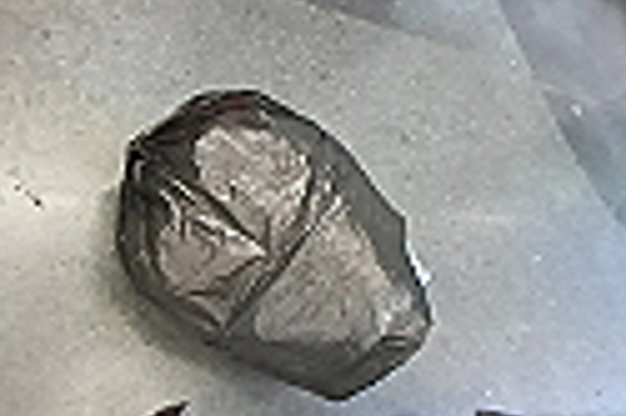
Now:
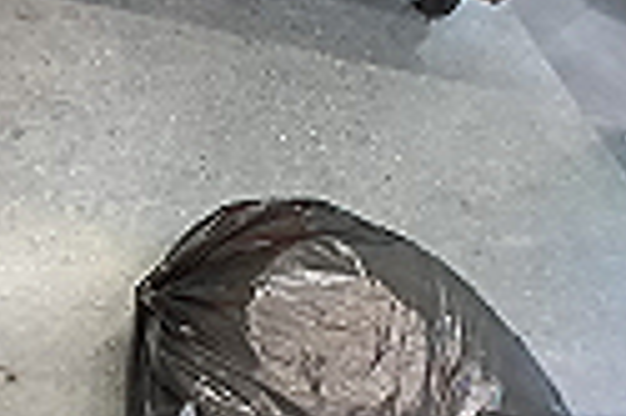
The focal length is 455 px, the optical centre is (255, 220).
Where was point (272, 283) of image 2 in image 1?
[215, 132]
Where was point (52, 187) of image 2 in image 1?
[70, 78]
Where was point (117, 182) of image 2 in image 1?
[120, 81]
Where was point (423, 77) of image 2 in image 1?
[387, 30]
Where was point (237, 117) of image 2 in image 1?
[219, 43]
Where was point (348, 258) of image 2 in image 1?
[266, 121]
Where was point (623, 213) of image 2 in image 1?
[550, 167]
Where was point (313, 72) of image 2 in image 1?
[288, 14]
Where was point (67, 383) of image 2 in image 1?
[76, 212]
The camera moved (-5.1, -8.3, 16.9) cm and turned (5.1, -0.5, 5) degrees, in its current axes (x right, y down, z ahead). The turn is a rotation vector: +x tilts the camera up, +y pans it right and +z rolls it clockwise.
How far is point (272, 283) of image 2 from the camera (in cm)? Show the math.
Same point in image 1: (215, 132)
Lens distortion: small
Corrected for the turn = (215, 132) rotated by (-5.1, 0.5, -5) degrees = (214, 177)
Shift in y = 177 - 283 = -106 px
Pixels from centre = 177 - 220 = -43 px
Depth = (focal length × move down - pixels from centre × move ahead) / shift = (455 × (-8.3) - (-43) × 16.9) / (-106) = (-3776.5 - (-726.7)) / (-106) = -3049.8 / (-106) = 28.8 cm
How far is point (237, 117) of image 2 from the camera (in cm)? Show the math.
Same point in image 1: (219, 43)
Lens distortion: small
Corrected for the turn = (219, 43) rotated by (-5.1, 0.5, -5) degrees = (211, 92)
Shift in x = 211 - 237 = -26 px
Pixels from centre = 211 - 255 = -44 px
Depth = (focal length × move right - pixels from centre × move ahead) / shift = (455 × (-5.1) - (-44) × 16.9) / (-26) = (-2320.5 - (-743.6)) / (-26) = -1576.9 / (-26) = 60.7 cm
